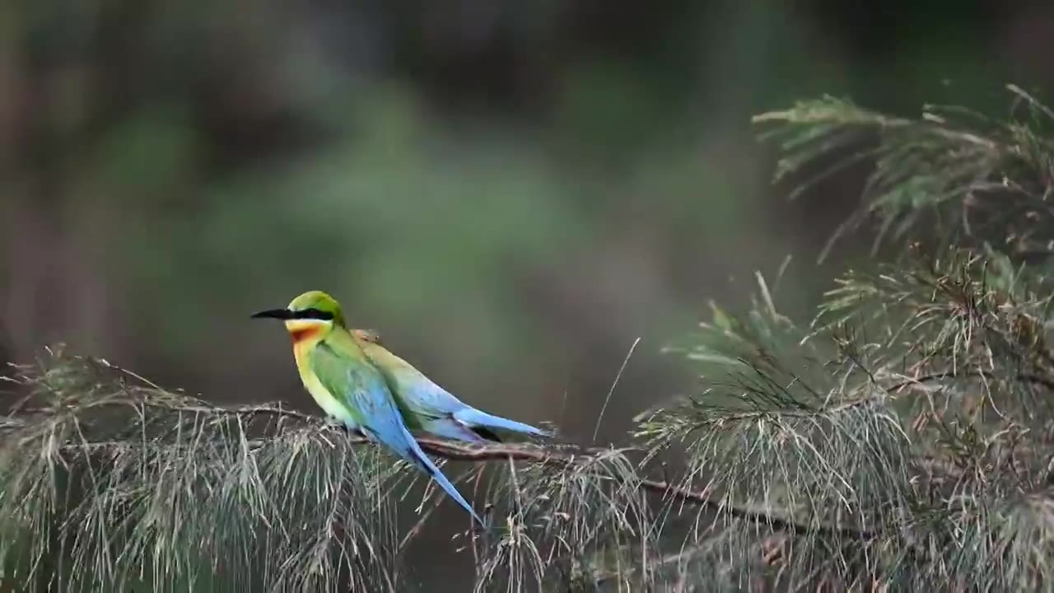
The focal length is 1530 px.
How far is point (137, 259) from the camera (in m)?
1.46
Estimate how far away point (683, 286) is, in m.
1.54
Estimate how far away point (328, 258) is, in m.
1.48
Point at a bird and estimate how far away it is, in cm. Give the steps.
Pixel: (350, 381)
Opposite edges: (289, 303), (485, 526)
Size in the image = √((485 - 289)² + (526 - 303)²) = 297 px
True size ≈ 22.0 cm
Depth = focal length × true size / size in the image = 1530 × 22.0 / 297 = 113.3 cm
